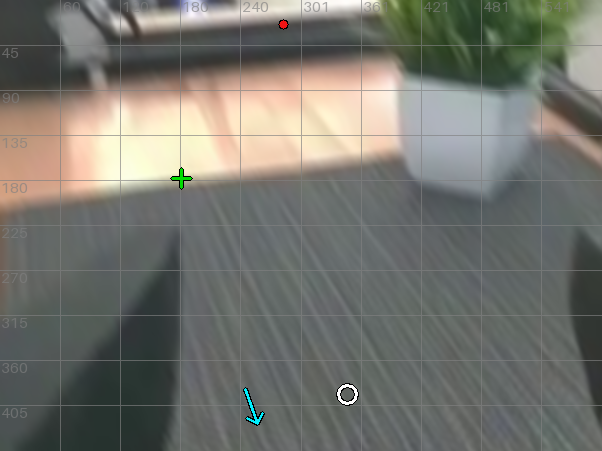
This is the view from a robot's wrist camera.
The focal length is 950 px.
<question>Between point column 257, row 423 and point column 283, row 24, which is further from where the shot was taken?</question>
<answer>Point column 283, row 24.</answer>
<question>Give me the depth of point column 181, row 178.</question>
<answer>0.575 m.</answer>
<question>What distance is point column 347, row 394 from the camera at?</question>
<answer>0.390 m.</answer>
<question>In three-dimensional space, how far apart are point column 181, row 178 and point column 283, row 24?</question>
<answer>0.300 m.</answer>
